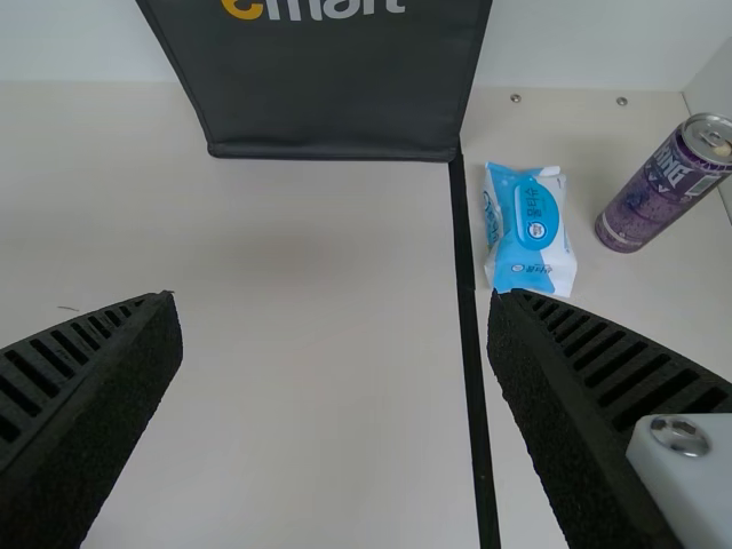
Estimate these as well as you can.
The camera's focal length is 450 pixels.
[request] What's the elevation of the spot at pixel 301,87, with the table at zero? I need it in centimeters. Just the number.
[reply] 10.3
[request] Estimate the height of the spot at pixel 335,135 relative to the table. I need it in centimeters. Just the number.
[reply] 3.3
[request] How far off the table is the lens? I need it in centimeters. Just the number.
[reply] 43.4
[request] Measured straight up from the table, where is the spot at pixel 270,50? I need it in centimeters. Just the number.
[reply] 14.7
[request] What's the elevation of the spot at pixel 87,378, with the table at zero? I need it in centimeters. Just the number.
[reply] 35.5
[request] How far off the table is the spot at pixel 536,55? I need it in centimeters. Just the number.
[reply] 4.7
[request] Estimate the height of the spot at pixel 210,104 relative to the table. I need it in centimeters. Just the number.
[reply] 7.8
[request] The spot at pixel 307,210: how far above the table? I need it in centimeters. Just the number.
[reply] 0.0
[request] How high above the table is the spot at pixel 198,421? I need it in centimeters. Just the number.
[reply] 0.0
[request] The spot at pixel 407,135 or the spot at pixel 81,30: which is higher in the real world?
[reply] spot at pixel 81,30
